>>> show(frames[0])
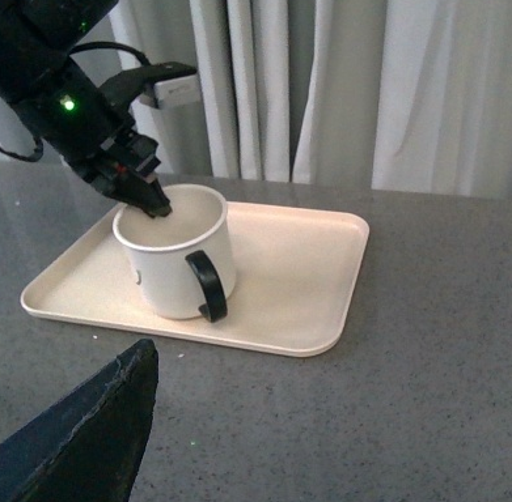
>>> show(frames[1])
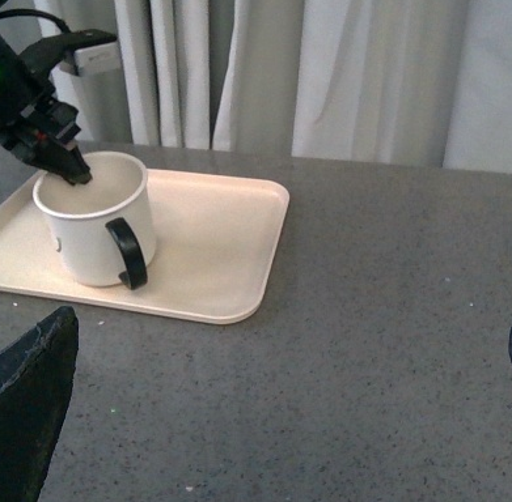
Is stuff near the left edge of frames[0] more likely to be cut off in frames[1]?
Yes
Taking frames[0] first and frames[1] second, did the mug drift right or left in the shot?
Left
